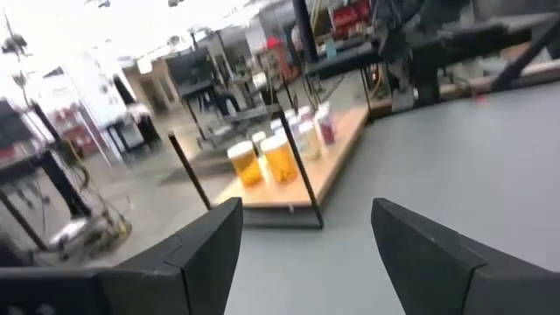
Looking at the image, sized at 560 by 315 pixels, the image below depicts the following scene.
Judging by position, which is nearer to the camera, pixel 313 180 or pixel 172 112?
pixel 313 180

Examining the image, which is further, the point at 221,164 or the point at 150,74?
the point at 150,74

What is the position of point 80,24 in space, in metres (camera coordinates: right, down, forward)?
(-2.499, -1.686, 3.471)

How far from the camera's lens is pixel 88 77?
3660mm

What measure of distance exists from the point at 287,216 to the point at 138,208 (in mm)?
2676

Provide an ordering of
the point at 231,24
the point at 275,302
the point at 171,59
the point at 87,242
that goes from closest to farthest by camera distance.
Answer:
the point at 275,302
the point at 87,242
the point at 171,59
the point at 231,24

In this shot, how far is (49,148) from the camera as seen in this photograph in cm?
222.9

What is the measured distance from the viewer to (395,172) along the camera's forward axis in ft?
1.538

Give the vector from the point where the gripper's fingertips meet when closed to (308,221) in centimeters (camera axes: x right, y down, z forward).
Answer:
(2.8, 7.3, 31.2)

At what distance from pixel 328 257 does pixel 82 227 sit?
2639 millimetres

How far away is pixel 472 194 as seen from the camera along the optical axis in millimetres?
360

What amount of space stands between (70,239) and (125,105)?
7.226 feet

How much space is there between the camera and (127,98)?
3906mm

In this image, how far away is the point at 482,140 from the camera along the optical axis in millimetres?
464

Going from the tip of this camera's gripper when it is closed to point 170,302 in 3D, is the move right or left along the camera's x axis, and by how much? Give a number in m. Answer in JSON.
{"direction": "left", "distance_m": 0.031}

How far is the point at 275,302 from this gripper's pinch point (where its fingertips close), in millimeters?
252

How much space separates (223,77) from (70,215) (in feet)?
7.242

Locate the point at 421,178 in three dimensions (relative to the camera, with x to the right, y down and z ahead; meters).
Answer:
(0.212, 0.027, 0.431)

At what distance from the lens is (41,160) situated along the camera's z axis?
221.1 cm

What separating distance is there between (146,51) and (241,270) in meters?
4.164

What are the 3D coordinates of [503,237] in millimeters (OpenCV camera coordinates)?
(228, 80, 289)

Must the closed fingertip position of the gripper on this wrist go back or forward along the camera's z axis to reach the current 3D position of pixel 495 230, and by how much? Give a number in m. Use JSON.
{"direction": "forward", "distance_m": 0.191}

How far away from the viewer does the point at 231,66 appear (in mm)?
3779

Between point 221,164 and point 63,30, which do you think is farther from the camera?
point 63,30

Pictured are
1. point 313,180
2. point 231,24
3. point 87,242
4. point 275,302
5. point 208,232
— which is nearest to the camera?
point 208,232

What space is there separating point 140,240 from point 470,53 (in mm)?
2278

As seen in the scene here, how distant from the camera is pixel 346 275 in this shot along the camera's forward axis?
318 millimetres
